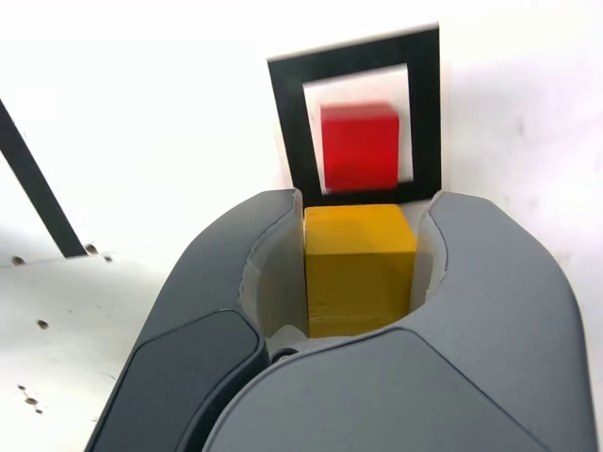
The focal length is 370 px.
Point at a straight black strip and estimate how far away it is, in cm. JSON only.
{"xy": [15, 151], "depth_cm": 24.7}
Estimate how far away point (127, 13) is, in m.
0.20
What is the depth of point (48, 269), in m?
0.29
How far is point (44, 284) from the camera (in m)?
0.30
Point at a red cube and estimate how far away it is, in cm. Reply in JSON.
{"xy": [361, 132], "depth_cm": 19.4}
